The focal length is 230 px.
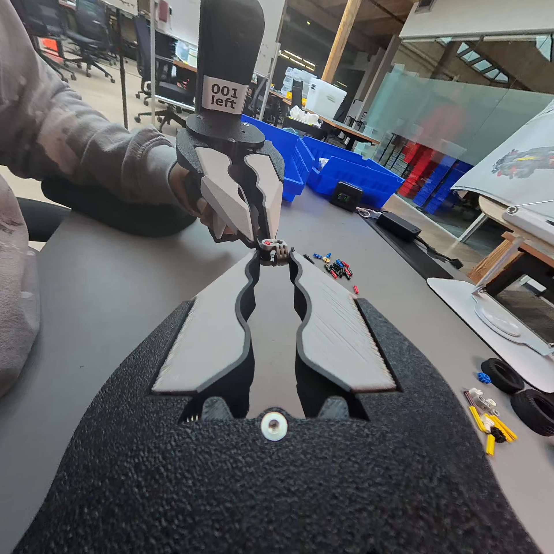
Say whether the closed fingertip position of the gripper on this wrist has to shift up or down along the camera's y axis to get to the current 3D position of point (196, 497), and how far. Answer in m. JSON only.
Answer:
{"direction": "down", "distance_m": 0.054}

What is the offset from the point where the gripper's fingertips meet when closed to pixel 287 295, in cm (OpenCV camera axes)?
(1.4, 3.7, 14.4)

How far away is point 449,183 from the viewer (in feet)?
13.234

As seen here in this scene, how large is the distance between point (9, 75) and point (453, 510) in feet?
1.390

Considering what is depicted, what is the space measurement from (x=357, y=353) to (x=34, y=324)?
0.730ft

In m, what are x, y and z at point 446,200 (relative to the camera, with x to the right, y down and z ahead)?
(3.067, -1.373, 4.198)

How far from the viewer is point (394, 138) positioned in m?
4.986

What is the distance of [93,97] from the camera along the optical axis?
302.6 cm

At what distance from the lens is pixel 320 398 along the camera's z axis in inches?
2.93

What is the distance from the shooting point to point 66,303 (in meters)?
0.198

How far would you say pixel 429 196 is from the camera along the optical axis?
4.299 metres

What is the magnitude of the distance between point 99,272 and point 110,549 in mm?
251

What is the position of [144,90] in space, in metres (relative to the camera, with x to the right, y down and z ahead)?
(-1.667, -2.351, 2.929)

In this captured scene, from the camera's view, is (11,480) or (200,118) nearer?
(11,480)

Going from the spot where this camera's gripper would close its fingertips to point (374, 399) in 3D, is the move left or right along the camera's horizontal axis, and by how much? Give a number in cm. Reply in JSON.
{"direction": "right", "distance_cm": 2.6}

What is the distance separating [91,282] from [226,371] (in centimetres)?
22.4

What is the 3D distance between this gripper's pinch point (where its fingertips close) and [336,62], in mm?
6231

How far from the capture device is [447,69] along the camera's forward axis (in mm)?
3973

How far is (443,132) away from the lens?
3.961 meters

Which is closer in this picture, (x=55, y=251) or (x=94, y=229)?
(x=55, y=251)

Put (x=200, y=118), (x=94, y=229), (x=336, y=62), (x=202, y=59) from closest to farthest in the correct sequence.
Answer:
1. (x=202, y=59)
2. (x=200, y=118)
3. (x=94, y=229)
4. (x=336, y=62)

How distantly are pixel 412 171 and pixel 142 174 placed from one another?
554.7cm

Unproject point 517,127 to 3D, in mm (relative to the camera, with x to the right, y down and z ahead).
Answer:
(3171, -1971, 3068)

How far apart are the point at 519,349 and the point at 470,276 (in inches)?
94.39

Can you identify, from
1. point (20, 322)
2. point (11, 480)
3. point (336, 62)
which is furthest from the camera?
point (336, 62)

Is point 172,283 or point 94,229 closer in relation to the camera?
point 172,283

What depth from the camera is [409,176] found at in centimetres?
471.5
